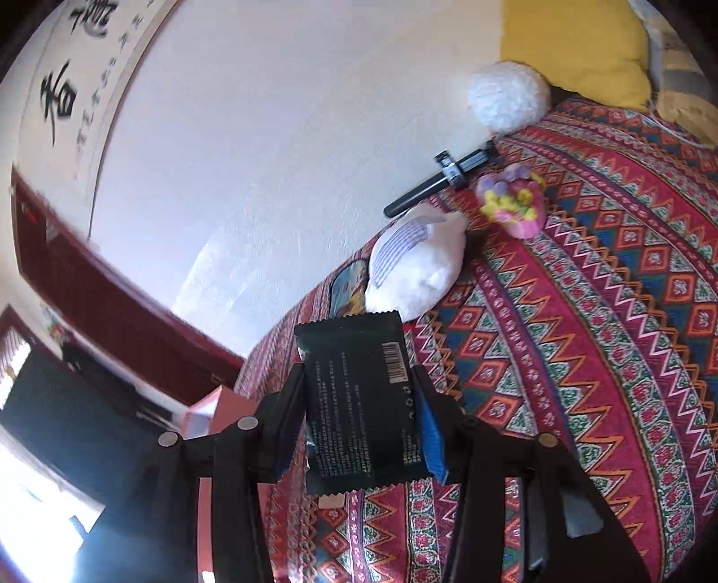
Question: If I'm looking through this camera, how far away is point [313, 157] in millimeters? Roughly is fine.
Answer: about 562 millimetres

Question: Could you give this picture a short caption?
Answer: Gripper holding a packet over colorful fabric

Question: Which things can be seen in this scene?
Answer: A black gripper, a dark packet, a patterned red cloth, a white plush item, a fluffy white ball, a pink and yellow fuzzy item, a black stick-like object, a yellow cushion and a wall scroll with calligraphy.

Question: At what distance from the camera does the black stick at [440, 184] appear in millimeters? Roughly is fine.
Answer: about 479 millimetres

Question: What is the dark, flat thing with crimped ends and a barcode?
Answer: A sealed packet

